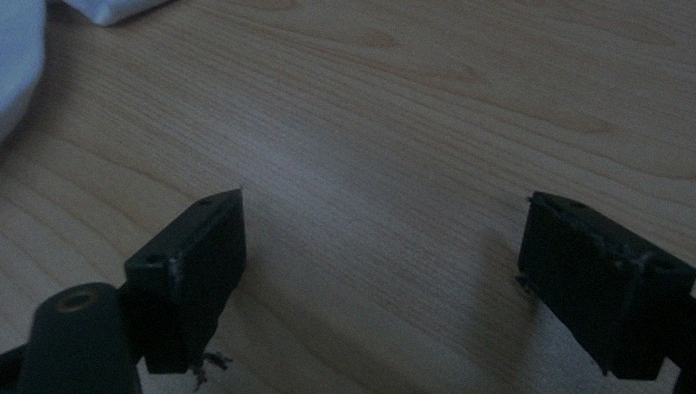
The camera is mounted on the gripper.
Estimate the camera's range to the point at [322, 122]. Approximately 12.6 cm
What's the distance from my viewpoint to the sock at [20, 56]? Approximately 12.3 cm
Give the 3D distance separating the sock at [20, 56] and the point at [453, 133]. Approximately 15.2 cm
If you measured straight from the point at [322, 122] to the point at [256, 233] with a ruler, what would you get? Approximately 4.6 cm
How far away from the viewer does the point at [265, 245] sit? Approximately 10.5 cm
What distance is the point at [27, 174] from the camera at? Approximately 11.7 cm
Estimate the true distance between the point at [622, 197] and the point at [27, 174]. Approximately 19.3 cm
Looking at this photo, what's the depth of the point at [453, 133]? Approximately 12.4 cm
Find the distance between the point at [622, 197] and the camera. Approximately 11.2 cm
